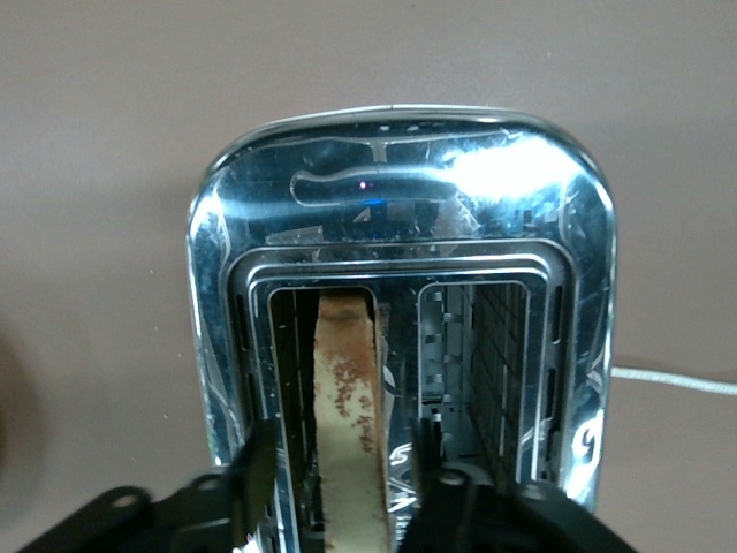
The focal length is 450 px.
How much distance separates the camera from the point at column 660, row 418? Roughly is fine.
Roughly 14 in

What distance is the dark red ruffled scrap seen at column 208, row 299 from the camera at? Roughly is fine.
I can't tell, because I don't see any dark red ruffled scrap.

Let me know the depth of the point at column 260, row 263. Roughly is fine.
Roughly 6 in

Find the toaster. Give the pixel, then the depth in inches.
column 402, row 277, 6 in

